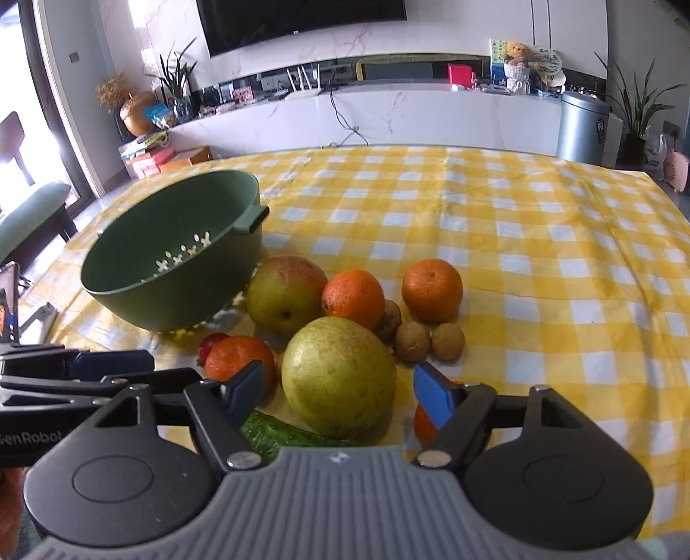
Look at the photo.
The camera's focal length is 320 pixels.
To tow the green colander further from the centre of the photo, which side of it should the rope be tied to, left or right?
left
If a push sent the yellow-green fruit near [339, 372] sliding away from the green colander, which direction would it head from the camera's viewpoint, right or left?
right
